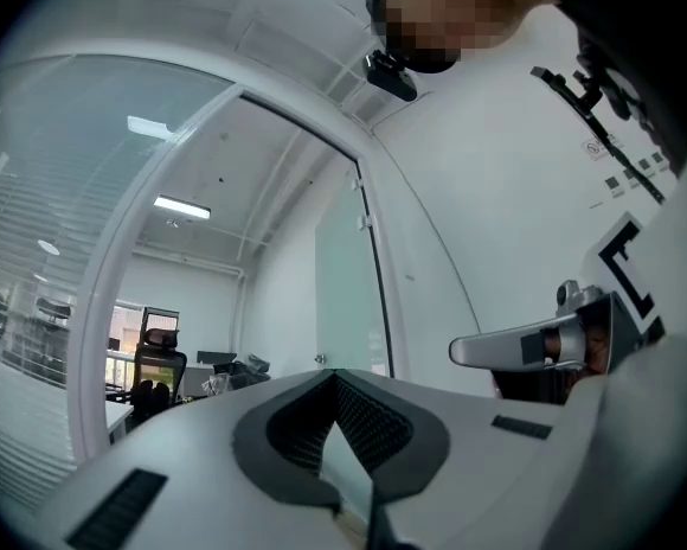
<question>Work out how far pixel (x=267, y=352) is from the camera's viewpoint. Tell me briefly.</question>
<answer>About 8.1 ft from the camera.</answer>
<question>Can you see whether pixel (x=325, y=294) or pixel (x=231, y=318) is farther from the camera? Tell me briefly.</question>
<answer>Probably pixel (x=231, y=318).</answer>
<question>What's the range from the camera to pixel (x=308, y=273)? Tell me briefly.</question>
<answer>Depth: 6.6 ft.</answer>
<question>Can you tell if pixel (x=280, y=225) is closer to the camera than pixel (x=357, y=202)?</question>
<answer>nope</answer>
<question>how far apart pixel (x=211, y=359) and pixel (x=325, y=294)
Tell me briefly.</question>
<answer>Estimated: 10.5 ft.</answer>
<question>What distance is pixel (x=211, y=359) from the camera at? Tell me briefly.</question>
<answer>Depth: 9.3 ft.</answer>
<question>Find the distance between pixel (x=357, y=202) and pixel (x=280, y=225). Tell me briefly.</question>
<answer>Just about 8.7 ft.</answer>
